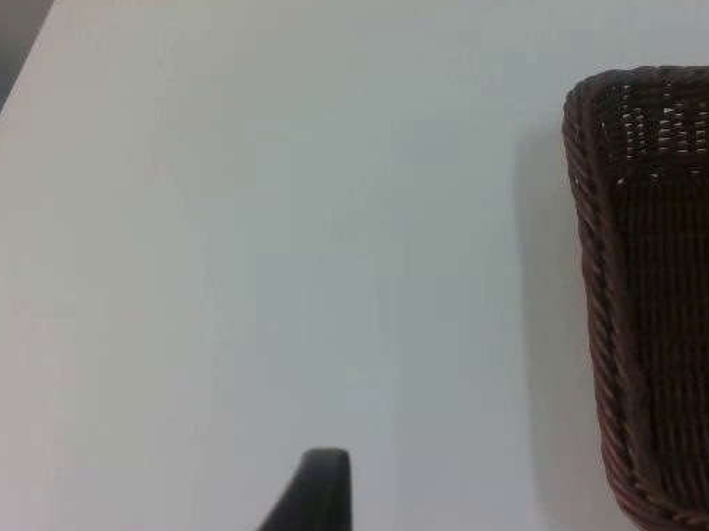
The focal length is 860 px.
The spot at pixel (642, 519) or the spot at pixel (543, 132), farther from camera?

spot at pixel (543, 132)

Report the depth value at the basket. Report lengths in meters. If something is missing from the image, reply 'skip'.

0.390

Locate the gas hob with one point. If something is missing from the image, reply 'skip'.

skip

